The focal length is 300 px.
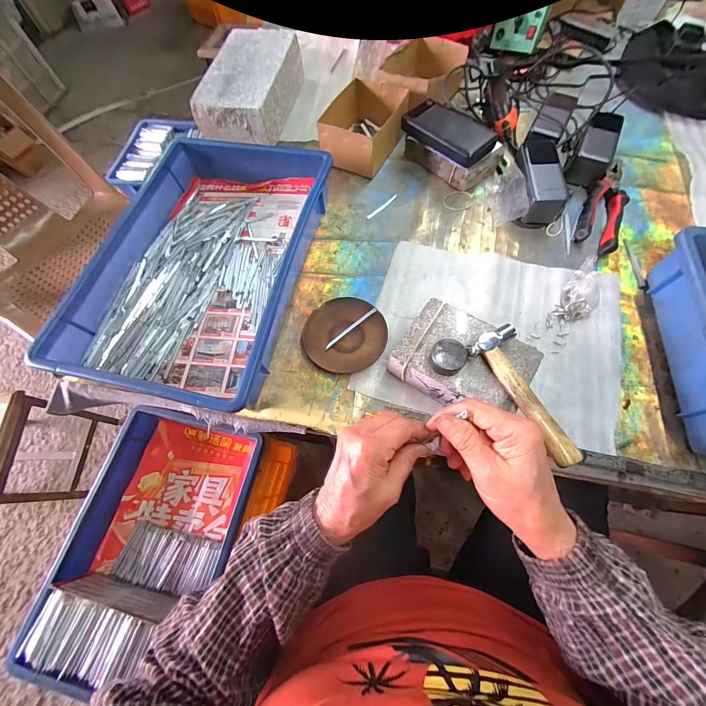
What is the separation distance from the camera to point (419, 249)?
1.609 ft

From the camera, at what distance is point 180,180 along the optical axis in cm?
53.0

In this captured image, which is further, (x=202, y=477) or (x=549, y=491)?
(x=202, y=477)

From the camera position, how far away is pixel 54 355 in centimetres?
38.6

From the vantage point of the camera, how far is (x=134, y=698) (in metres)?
0.214

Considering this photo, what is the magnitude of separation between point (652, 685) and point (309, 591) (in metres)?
0.235

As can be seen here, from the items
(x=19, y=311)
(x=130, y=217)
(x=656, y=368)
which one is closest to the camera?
(x=656, y=368)

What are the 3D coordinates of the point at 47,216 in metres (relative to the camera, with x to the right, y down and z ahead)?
(-0.710, -0.317, 0.702)

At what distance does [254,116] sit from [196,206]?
0.622 feet

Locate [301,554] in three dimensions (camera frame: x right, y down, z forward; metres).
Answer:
(-0.041, 0.159, 0.238)

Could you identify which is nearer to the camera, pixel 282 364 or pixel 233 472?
pixel 282 364

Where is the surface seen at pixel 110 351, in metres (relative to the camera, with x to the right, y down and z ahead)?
(-0.340, -0.003, 0.424)

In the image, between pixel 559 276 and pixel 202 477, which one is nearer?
pixel 559 276

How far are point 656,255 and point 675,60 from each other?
53.9 centimetres

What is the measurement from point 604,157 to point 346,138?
0.422 meters

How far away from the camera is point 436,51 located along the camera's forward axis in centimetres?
61.1

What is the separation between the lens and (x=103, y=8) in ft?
5.619

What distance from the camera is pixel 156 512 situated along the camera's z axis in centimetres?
60.9

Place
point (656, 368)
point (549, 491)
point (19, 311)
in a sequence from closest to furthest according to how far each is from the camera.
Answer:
point (549, 491)
point (656, 368)
point (19, 311)

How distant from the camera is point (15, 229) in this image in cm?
68.8

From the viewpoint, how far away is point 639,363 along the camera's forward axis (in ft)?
1.332

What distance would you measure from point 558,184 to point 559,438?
1.286ft

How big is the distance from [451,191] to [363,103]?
10.46 inches
